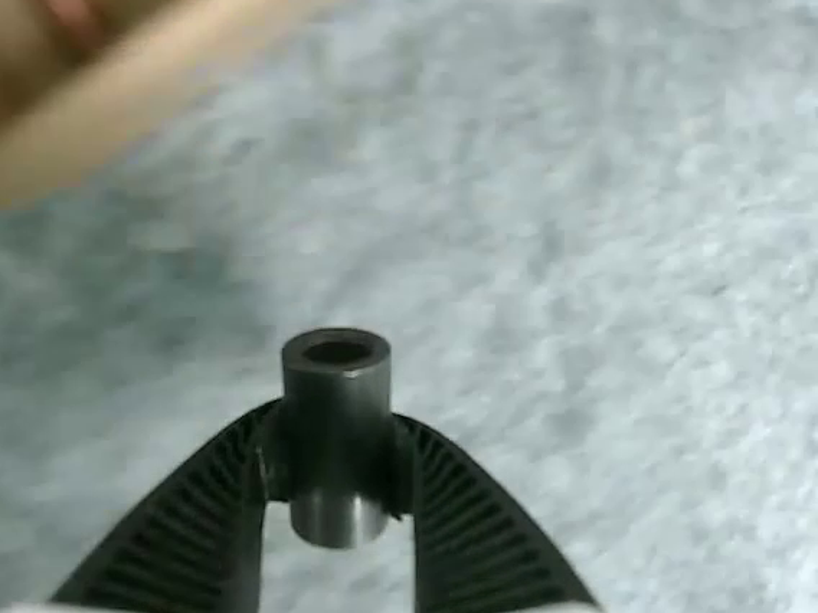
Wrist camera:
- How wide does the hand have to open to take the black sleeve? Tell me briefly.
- The true width of the black sleeve is 2.2 cm.
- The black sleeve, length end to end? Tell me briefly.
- The physical length of the black sleeve comes to roughly 3.9 cm.
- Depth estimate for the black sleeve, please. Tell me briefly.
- The black sleeve has a depth from the camera of 10.7 cm.
